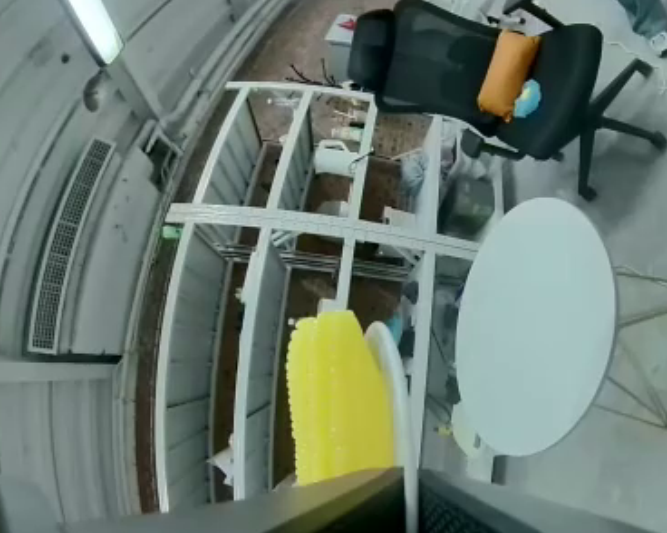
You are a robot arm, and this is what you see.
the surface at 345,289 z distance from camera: 1.29 m
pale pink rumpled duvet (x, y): can't see any pale pink rumpled duvet
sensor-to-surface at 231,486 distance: 1.51 m
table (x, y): 537,327
